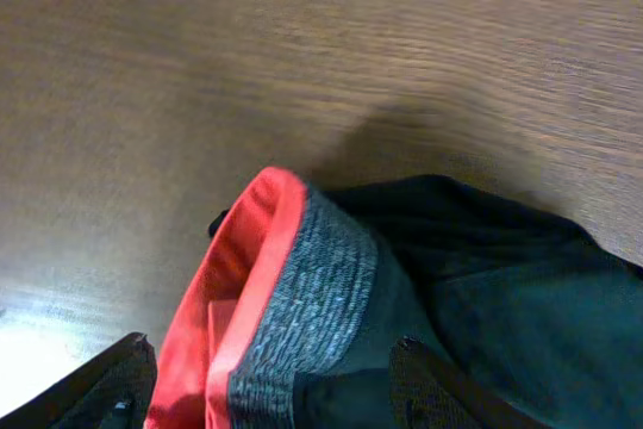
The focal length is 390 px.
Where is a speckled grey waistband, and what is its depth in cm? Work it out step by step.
Pixel: (319, 297)
Endpoints: (268, 305), (350, 341)
Span in the image = sqrt((350 - 268)^2 + (341 - 305)^2) = 90 px
True span ≈ 3.3 cm
Depth = focal length * true span / span in the image = 390 * 3.3 / 90 = 14.3 cm
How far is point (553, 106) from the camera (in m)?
0.21
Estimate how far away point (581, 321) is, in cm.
14.7
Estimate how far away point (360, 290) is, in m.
0.14
